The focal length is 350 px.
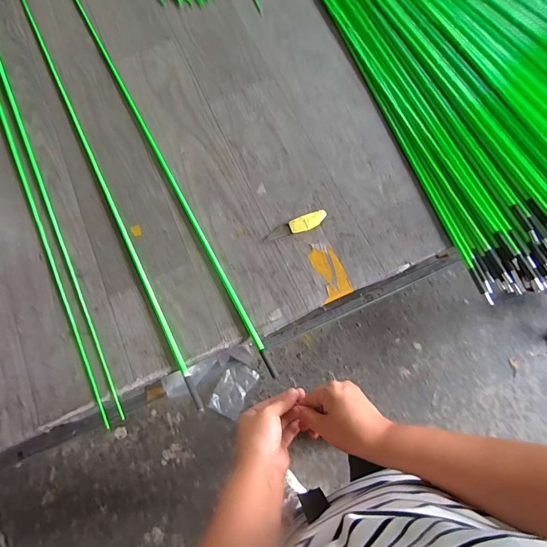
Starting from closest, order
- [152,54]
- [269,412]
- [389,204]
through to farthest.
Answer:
[269,412] → [389,204] → [152,54]

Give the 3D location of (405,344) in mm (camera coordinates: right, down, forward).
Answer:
(464, 250, 1223)

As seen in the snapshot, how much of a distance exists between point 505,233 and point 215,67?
540 millimetres

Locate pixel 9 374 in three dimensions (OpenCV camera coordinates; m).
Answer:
(-0.348, 0.133, 0.458)

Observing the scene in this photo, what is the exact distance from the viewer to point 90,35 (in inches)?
24.58

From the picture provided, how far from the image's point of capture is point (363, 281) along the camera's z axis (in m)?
0.503

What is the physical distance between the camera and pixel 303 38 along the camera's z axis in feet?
2.052

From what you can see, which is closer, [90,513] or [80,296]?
[80,296]

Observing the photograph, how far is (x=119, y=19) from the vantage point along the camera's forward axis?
2.092ft

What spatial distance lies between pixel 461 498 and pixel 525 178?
445mm

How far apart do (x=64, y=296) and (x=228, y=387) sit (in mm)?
782

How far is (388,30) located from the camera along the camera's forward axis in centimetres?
61.4

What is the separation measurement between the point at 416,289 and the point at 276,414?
1013 millimetres

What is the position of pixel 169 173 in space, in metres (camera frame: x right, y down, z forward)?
(-0.163, -0.157, 0.546)

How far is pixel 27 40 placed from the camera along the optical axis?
2.020 ft

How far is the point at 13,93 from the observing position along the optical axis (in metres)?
0.582

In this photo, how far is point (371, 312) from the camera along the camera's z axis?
4.119 ft

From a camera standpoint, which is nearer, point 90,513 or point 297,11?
point 297,11

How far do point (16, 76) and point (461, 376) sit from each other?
4.595ft

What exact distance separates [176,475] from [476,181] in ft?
3.823

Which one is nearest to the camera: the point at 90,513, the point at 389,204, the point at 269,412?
the point at 269,412

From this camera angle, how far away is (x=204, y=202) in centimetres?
53.0

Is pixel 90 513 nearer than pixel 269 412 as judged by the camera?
No
